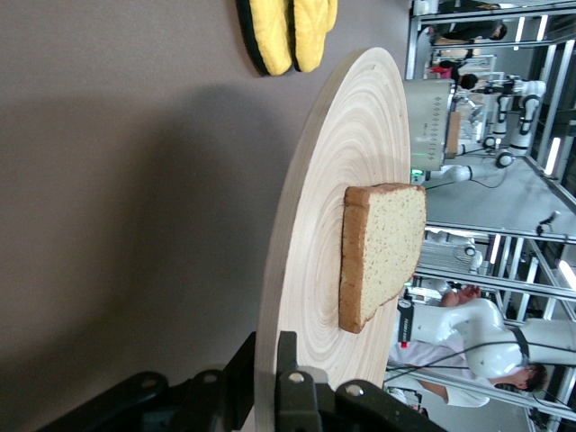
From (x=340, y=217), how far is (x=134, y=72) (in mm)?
159

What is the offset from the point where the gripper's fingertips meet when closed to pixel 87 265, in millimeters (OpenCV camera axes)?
(-86, -41, 0)

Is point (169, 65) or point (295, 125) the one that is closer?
point (169, 65)

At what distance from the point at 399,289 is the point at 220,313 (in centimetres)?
16.8

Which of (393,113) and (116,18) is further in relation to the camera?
(393,113)

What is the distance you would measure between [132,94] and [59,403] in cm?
15.2

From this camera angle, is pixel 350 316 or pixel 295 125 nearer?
pixel 350 316

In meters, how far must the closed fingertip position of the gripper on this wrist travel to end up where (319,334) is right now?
0.084

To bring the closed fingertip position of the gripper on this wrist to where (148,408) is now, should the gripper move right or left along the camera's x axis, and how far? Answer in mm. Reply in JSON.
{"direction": "left", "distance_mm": 32}

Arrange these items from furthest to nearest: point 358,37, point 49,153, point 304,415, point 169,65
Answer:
1. point 358,37
2. point 169,65
3. point 49,153
4. point 304,415

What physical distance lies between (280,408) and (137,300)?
0.432 ft

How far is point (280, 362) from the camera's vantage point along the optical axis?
0.130 metres

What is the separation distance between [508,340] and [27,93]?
1.135 meters

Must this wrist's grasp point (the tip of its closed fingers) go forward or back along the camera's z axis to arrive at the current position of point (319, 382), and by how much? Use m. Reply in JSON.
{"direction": "back", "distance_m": 0.036}

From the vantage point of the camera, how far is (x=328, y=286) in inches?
10.05

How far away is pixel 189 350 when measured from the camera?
248 millimetres

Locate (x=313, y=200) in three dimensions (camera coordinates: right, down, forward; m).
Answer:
(0.013, -0.011, 0.199)

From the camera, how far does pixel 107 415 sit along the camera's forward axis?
0.097m

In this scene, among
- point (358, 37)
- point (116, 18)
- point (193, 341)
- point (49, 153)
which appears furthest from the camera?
point (358, 37)

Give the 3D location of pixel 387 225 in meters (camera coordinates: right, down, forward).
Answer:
(0.079, 0.004, 0.284)

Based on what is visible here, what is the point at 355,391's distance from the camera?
107 millimetres

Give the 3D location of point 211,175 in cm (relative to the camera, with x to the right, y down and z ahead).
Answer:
(-5.7, -3.1, 24.8)

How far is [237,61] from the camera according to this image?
0.866 ft

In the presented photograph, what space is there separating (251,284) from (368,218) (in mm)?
133

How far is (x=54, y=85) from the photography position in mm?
141

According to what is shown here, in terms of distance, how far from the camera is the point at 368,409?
0.100 m

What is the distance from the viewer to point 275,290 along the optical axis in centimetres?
12.2
